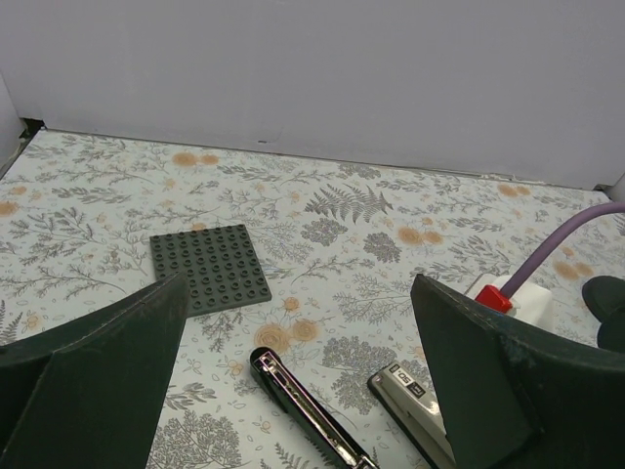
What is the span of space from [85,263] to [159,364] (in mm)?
404

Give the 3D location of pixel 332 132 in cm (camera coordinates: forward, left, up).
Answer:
(69.8, -5.0, 19.2)

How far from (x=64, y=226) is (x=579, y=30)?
2.701ft

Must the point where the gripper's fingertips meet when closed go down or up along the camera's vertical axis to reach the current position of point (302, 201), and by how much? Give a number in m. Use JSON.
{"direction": "up", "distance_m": 0.076}

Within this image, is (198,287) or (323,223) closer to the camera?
(198,287)

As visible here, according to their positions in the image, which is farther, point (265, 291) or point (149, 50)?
point (149, 50)

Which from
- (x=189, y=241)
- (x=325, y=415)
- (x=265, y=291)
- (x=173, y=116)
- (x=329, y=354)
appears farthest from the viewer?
(x=173, y=116)

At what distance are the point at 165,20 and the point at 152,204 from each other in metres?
0.269

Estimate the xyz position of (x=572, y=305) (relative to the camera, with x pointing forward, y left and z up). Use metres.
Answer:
(0.560, -0.397, -0.100)

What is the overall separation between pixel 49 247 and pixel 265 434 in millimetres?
343

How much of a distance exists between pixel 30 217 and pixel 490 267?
0.653 metres

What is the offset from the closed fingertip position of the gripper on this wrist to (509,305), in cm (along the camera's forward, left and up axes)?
(7.2, -12.0, -2.1)

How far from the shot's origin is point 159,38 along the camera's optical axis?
1.863 ft

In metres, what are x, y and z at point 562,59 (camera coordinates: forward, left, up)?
(0.637, -0.433, 0.301)

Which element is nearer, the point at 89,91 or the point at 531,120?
the point at 89,91

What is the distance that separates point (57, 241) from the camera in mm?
473

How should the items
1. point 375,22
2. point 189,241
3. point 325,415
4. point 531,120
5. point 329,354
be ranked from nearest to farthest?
point 325,415 → point 329,354 → point 189,241 → point 375,22 → point 531,120

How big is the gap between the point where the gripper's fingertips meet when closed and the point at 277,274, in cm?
35.4

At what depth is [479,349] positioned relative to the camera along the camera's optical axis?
3.74 inches

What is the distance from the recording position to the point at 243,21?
56.0 cm

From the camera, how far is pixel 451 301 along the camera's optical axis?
0.113 meters

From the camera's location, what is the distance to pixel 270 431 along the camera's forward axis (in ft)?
1.200

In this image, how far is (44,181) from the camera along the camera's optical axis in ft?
1.779

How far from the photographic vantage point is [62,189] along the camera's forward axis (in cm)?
53.7

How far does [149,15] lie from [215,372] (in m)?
0.501

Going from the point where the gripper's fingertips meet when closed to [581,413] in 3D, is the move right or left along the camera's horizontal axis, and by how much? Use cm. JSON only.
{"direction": "right", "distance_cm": 4.5}

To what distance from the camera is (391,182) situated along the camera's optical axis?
69.7cm
